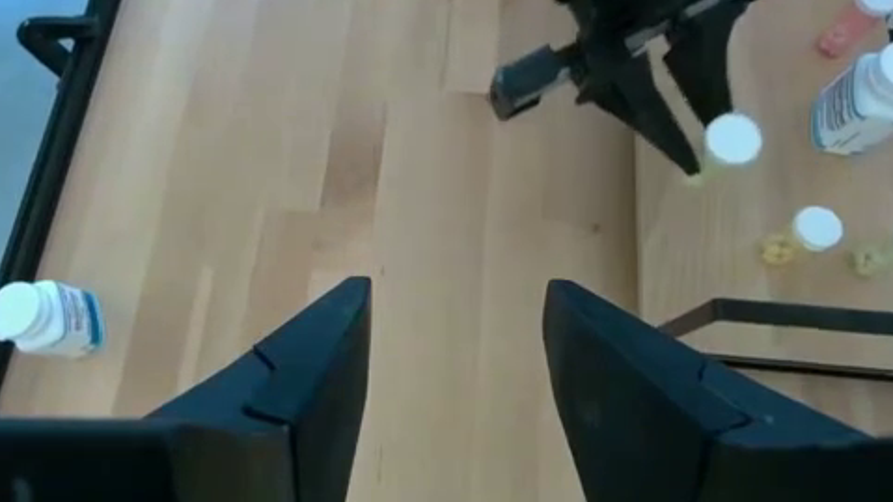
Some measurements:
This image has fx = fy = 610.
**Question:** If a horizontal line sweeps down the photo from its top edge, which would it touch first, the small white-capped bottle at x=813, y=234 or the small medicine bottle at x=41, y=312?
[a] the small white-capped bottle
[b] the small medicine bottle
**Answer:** [a]

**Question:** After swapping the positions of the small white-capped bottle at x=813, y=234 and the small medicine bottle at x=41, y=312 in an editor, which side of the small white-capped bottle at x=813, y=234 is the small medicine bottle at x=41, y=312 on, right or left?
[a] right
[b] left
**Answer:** [a]

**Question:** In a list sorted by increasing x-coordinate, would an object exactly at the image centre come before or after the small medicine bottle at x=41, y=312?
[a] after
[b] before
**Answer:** [a]

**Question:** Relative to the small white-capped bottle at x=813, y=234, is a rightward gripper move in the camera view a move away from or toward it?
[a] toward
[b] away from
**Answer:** [a]

